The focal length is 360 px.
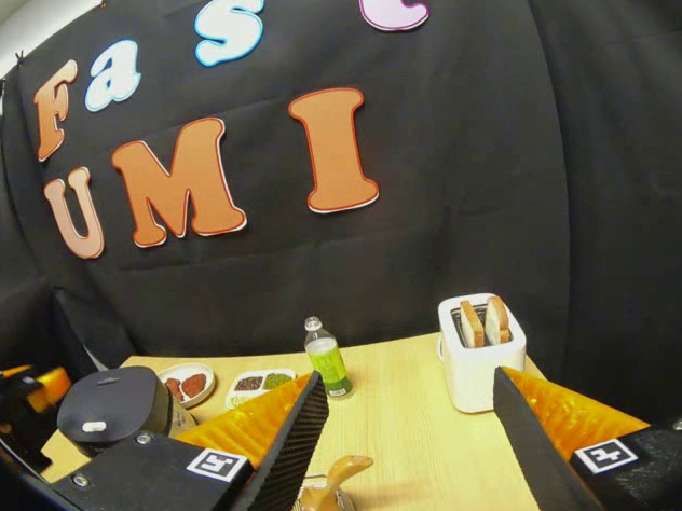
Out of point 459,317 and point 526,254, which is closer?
point 459,317

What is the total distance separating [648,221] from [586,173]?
0.212 metres

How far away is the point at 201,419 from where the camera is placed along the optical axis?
0.652 metres

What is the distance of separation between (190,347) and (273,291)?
0.396 metres

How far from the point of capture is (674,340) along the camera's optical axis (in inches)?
17.07

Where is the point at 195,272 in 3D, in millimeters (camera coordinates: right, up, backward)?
(-398, -59, -881)

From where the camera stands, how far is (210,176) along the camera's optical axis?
77.8cm

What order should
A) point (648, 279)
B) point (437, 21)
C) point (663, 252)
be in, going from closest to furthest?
1. point (663, 252)
2. point (648, 279)
3. point (437, 21)

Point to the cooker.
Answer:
(112,408)

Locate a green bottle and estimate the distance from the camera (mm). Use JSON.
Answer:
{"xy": [327, 360], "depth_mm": 636}

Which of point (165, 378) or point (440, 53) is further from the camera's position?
point (165, 378)

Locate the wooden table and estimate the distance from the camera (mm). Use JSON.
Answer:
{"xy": [421, 472], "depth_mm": 417}

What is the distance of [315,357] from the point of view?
63.6cm

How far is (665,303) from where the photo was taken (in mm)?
462

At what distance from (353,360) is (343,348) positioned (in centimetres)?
7.3

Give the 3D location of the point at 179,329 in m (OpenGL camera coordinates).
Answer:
(-0.505, -0.265, -0.963)

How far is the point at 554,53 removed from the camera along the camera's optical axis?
58.3 cm

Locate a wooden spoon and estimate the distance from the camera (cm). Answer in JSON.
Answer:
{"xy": [344, 470], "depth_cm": 29.2}

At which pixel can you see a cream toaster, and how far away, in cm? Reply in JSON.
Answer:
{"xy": [478, 356], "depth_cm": 45.8}

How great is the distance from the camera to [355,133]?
72.9cm

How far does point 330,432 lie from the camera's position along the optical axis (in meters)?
0.566

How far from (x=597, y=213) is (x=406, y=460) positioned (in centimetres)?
71.1
